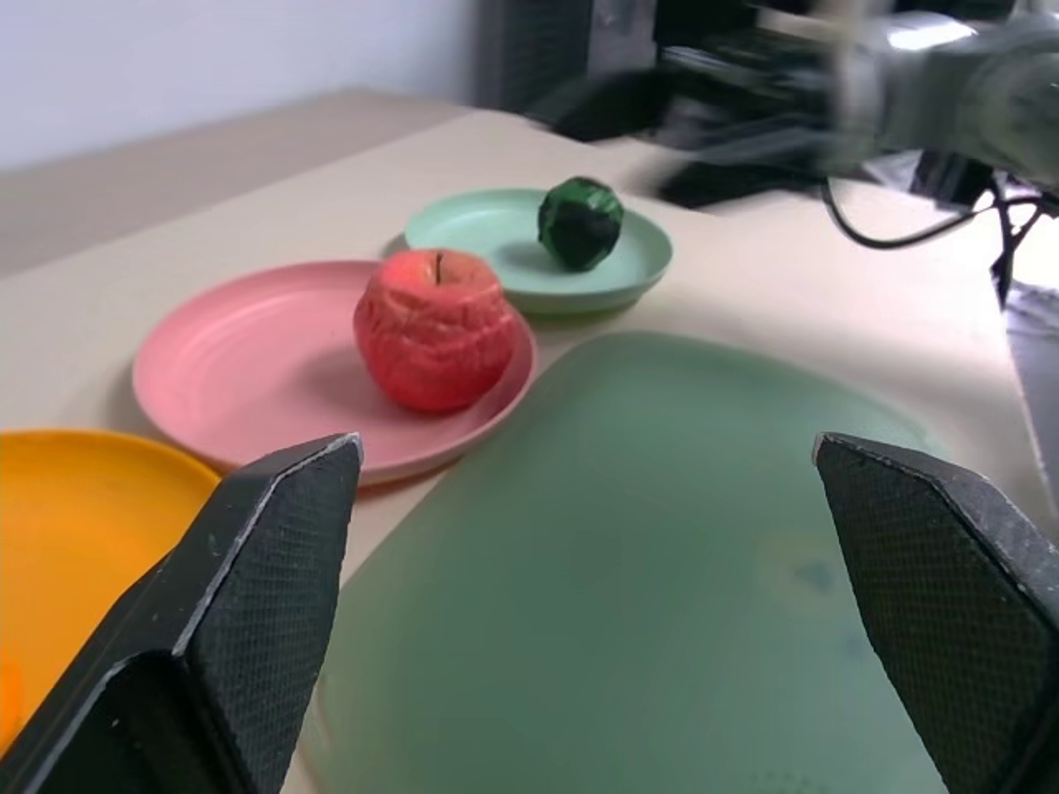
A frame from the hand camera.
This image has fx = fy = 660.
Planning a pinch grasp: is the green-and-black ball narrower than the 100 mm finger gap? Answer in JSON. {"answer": true}
